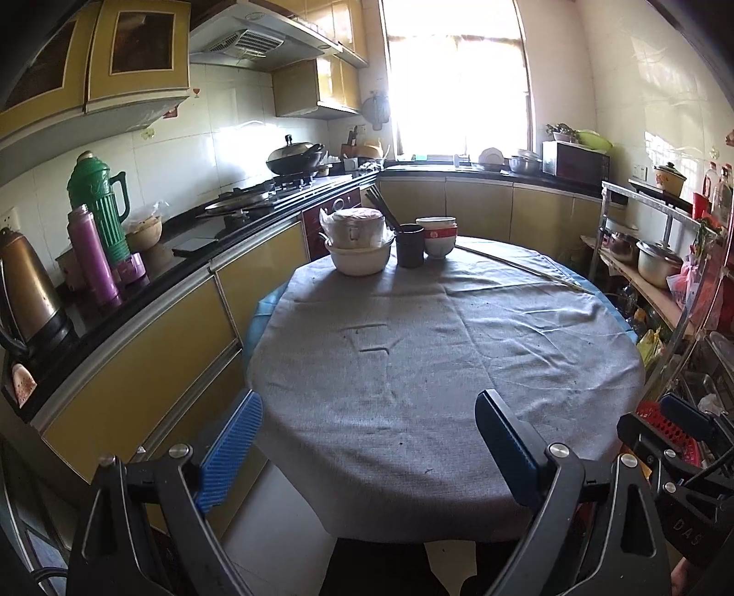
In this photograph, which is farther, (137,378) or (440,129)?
(440,129)

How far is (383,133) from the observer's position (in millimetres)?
1928

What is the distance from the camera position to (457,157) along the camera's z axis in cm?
175.6

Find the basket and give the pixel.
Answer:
(670, 428)

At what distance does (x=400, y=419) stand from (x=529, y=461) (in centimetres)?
30.3

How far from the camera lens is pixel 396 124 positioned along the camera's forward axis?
1.899m

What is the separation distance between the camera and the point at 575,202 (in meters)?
1.287

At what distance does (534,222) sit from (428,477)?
1.713m

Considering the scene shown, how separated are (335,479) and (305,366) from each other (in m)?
0.204

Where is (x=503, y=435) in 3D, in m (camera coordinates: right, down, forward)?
(0.048, 0.042, 0.084)

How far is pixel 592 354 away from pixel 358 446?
0.444 m

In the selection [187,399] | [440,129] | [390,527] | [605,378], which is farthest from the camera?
[440,129]

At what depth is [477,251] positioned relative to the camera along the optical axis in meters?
0.799

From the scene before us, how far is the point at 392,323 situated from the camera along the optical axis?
536 mm

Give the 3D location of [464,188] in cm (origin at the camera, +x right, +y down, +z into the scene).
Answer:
(60.6, -77.8, 153.3)

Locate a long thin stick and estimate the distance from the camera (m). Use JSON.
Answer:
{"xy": [519, 266], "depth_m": 0.706}

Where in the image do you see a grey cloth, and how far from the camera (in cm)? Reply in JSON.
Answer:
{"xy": [413, 366], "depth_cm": 43.4}

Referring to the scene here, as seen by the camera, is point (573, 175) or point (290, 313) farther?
point (573, 175)

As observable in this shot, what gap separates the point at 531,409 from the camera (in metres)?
0.333

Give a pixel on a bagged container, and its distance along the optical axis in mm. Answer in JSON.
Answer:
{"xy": [358, 243], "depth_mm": 668}

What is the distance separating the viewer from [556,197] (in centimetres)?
132.8
